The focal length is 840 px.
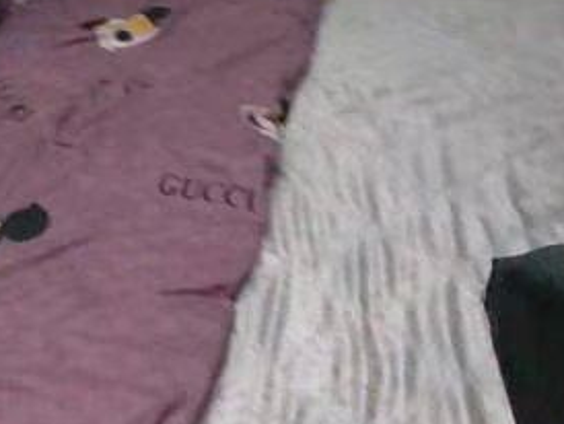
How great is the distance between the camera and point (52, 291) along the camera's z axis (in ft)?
2.19

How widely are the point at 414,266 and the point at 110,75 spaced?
464 mm

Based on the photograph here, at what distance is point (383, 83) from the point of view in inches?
40.67

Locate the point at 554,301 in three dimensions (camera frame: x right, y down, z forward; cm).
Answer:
(2.8, 0.9, 9.2)

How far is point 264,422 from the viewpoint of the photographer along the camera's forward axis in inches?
22.72

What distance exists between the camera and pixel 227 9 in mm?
1146

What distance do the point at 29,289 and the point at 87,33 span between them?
518mm

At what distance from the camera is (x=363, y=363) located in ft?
2.07

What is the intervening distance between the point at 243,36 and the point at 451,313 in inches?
20.83

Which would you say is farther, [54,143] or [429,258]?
[54,143]

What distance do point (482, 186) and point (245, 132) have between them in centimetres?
23.4

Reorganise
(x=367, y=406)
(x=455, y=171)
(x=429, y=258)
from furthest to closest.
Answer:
1. (x=455, y=171)
2. (x=429, y=258)
3. (x=367, y=406)

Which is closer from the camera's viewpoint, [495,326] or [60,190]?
[495,326]

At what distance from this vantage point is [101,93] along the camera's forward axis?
3.140ft

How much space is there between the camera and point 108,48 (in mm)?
1056

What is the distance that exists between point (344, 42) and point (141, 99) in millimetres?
331

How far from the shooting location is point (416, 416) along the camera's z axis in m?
0.59

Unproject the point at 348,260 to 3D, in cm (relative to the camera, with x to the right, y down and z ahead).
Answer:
(5.5, 4.2, 73.8)

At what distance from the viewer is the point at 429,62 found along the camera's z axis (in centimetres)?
108.5

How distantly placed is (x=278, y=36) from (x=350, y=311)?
19.70 inches

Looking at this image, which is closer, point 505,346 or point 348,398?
point 505,346

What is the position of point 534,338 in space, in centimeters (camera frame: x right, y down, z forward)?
(2.7, 1.4, 9.7)

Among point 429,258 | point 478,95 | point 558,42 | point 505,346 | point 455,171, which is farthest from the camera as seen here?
point 558,42
